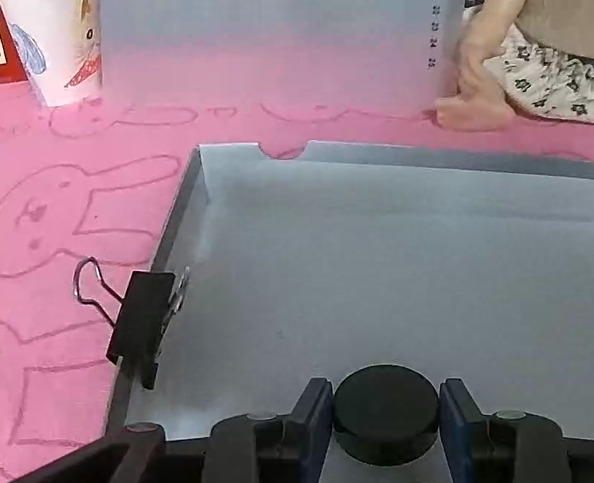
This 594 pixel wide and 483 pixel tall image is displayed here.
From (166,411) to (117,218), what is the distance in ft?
0.366

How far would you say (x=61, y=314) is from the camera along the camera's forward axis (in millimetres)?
212

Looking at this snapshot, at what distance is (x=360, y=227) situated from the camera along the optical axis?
0.232 metres

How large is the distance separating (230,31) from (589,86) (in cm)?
22.8

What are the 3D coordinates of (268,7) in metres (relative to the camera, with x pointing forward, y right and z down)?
(0.303, -0.020, -0.138)

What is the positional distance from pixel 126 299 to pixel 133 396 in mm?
31

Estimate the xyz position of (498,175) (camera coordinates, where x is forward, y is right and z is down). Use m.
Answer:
(0.227, 0.088, -0.030)

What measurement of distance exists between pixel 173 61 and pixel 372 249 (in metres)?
0.185

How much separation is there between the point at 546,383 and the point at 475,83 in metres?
0.180

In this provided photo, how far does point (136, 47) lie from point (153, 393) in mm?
228

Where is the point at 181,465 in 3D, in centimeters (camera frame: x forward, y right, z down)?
(9.2, -2.2, 4.0)

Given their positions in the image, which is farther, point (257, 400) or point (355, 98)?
point (355, 98)

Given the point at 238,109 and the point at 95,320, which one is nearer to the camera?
the point at 95,320

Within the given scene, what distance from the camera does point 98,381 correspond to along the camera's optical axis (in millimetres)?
190

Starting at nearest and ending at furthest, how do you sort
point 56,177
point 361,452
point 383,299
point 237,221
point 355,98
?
1. point 361,452
2. point 383,299
3. point 237,221
4. point 56,177
5. point 355,98

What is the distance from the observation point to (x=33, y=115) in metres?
0.328

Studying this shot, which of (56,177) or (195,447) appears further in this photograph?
(56,177)

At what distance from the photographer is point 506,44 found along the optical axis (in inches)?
12.15

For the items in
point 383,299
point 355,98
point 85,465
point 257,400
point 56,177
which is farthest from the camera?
point 355,98

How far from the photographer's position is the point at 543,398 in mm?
173

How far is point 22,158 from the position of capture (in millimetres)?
295

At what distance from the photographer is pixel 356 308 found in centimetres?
20.3

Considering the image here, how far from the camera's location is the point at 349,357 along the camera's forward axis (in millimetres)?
189
